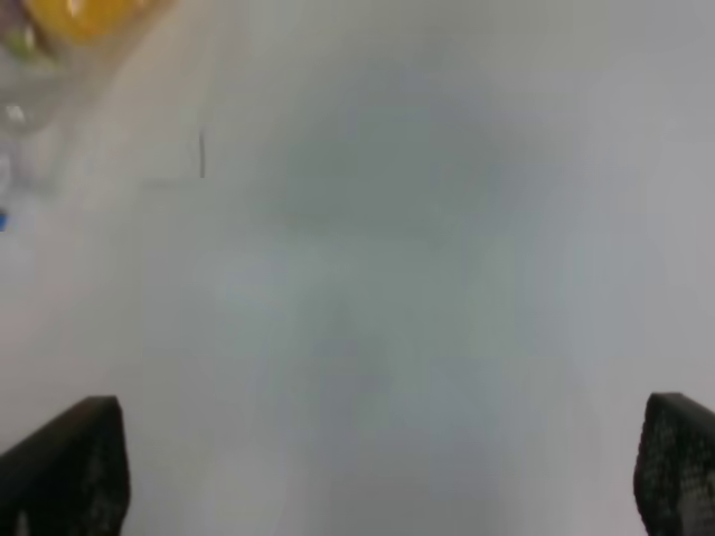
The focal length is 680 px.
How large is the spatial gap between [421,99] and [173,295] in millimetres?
182

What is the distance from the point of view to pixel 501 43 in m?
0.412

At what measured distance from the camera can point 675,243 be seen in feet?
1.197

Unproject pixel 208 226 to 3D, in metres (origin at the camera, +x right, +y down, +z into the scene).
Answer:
(-0.083, -0.023, 0.383)

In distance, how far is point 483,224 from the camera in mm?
375

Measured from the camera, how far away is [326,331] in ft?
1.176

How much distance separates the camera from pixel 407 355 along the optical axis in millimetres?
352

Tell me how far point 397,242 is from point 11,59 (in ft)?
0.875

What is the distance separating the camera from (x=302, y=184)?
389mm

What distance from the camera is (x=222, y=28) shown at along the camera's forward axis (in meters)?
0.426

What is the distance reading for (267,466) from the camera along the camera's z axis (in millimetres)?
336

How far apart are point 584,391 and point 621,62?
0.647 feet

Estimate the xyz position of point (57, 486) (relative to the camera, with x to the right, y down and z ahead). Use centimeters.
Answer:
(-4.4, 3.2, 10.2)

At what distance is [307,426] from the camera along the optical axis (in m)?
0.342

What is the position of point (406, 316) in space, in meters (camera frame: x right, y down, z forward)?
(0.026, 0.025, 0.359)

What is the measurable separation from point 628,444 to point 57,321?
29.8cm

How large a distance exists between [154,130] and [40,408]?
168 mm

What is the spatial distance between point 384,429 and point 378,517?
4.1 cm
